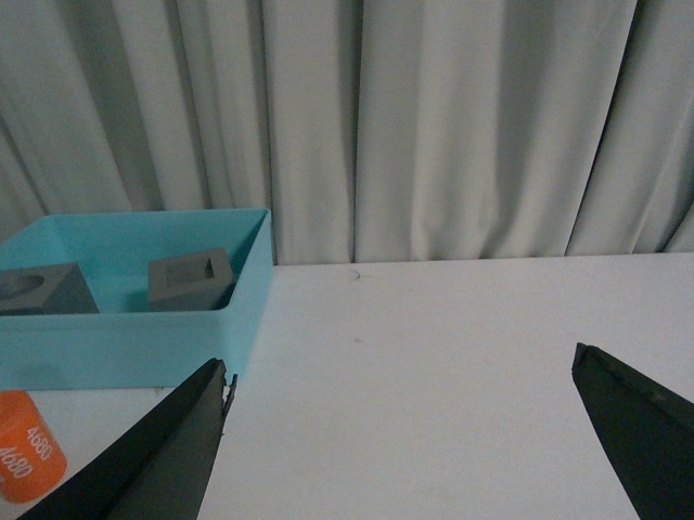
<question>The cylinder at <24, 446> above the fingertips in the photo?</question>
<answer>No.</answer>
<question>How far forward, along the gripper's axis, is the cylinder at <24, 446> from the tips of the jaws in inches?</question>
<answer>The cylinder at <24, 446>: 5.3 inches.</answer>
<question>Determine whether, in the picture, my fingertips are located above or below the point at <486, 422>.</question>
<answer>The fingertips appear above the point at <486, 422> in the picture.</answer>
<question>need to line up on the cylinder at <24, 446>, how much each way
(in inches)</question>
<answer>Move 10.0 inches to the left and 8.3 inches down.</answer>
